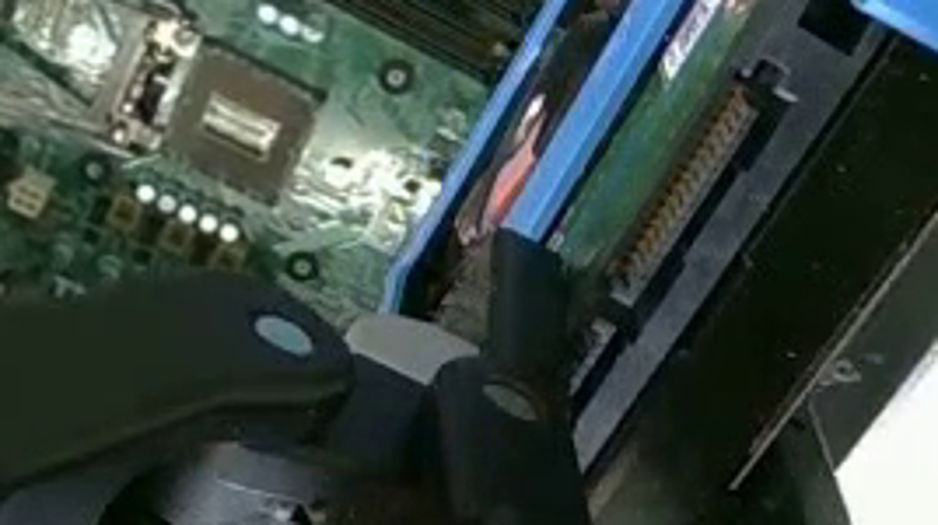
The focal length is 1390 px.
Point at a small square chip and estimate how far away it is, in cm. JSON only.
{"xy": [239, 124], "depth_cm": 44.9}
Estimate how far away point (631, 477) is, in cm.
14.0
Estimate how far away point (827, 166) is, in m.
0.12
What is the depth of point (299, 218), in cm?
46.8
